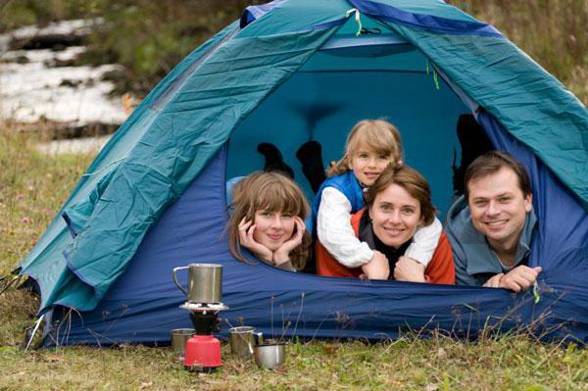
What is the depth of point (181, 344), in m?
7.32
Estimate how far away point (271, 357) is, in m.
6.89
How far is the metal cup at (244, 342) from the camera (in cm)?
712.1
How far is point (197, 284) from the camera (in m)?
6.70
